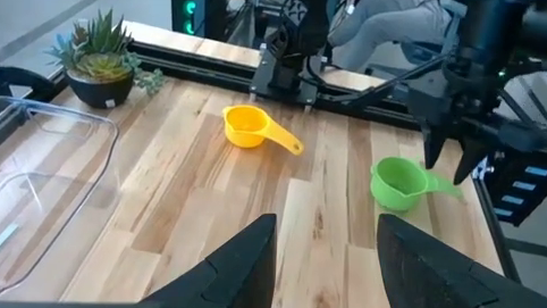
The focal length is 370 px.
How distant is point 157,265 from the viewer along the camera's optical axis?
428 millimetres

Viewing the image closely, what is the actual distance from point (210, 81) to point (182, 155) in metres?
0.211

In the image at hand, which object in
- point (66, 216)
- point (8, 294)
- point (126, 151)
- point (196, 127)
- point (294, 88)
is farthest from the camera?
point (294, 88)

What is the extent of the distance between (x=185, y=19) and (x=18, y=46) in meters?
1.039

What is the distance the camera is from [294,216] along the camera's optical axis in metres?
0.511

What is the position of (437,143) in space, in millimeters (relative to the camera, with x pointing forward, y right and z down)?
(443, 204, -13)

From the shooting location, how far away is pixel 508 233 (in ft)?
5.665

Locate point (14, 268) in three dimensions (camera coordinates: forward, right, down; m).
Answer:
(0.405, -0.277, 0.123)

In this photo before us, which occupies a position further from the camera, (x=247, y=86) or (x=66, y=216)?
(x=247, y=86)

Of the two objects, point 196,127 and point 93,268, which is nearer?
point 93,268

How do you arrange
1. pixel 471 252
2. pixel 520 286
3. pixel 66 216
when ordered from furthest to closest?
pixel 471 252
pixel 66 216
pixel 520 286

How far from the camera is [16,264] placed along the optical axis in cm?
40.9

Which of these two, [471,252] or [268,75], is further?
[268,75]

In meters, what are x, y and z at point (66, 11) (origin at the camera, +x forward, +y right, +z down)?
(2.770, -1.485, -1.020)

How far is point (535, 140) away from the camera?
0.334 metres

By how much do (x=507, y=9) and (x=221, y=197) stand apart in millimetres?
397

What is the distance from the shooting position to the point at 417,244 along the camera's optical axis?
0.081m

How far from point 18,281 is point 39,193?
0.125 m

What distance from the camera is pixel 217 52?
81.5 cm

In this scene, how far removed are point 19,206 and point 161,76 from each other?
33.9 cm

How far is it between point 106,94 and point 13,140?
141 millimetres

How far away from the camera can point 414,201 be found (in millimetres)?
526

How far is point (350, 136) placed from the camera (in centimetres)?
67.0
